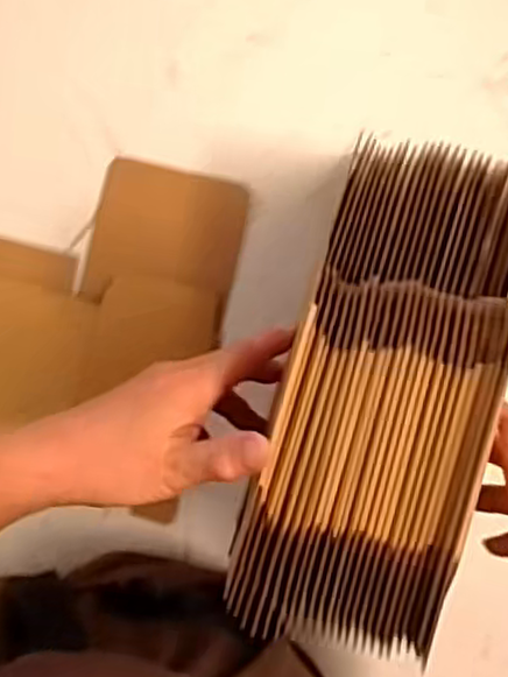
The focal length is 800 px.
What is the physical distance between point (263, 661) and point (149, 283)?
0.270 m

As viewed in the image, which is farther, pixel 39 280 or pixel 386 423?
pixel 39 280

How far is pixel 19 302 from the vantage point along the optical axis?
0.619m

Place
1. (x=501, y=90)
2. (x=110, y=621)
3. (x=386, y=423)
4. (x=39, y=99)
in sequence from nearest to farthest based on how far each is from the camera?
(x=386, y=423), (x=110, y=621), (x=501, y=90), (x=39, y=99)

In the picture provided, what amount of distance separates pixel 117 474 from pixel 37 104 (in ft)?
1.162

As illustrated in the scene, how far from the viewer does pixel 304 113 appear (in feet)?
1.939

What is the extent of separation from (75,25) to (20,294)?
0.216 metres

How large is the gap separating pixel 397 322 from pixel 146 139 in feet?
1.012

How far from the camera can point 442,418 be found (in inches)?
15.00

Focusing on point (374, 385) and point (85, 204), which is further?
point (85, 204)

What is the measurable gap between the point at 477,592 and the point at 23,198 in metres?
0.452

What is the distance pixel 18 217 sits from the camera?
24.82 inches

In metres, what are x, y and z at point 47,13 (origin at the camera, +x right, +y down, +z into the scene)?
(-0.164, -0.258, 0.617)

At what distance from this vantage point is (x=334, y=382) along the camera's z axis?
0.384 m

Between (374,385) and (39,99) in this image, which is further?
(39,99)

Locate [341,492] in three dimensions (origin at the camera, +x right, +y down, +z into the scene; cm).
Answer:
(4.1, 7.2, 38.5)

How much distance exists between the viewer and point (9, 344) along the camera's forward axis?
2.034ft

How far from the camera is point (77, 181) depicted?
2.034 ft

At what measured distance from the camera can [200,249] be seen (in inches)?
23.71

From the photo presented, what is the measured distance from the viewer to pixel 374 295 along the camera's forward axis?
0.383 metres

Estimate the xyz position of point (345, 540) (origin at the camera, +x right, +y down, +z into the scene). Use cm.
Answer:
(4.3, 9.5, 38.9)

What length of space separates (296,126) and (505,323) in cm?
28.0

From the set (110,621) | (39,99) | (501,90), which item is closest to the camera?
(110,621)
